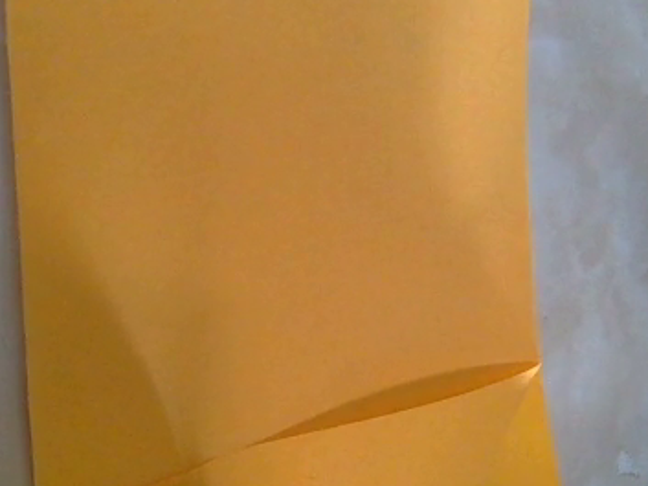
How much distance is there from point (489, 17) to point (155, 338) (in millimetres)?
81

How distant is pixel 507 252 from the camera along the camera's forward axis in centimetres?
13.6

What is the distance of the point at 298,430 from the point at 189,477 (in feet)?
0.061

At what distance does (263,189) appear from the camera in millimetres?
97

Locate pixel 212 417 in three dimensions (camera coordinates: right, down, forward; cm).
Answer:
(-1.5, 2.3, 9.2)

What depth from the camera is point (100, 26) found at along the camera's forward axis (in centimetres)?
7.9

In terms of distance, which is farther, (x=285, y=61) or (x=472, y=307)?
(x=472, y=307)

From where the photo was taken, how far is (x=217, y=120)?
9.1 centimetres

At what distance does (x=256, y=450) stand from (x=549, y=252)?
78mm

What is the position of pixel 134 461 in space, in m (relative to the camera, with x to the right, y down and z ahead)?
(-0.023, 0.027, 0.084)

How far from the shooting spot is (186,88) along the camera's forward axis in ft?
0.286

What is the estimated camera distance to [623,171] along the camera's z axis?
168 millimetres

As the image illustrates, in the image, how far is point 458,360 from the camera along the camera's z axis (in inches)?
5.03

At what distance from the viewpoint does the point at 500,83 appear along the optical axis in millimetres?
132

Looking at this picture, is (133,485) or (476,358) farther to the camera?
(476,358)

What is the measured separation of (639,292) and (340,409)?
0.098m

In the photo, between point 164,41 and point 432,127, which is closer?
point 164,41

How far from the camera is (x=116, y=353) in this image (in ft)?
0.269

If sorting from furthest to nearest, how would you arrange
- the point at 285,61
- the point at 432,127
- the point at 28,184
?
the point at 432,127 → the point at 285,61 → the point at 28,184

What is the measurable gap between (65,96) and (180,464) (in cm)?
4.7

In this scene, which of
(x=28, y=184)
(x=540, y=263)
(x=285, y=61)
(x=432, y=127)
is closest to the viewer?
(x=28, y=184)

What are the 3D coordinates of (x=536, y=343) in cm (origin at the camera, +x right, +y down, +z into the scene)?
(4.0, 2.0, 14.6)

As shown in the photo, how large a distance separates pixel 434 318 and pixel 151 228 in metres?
0.056
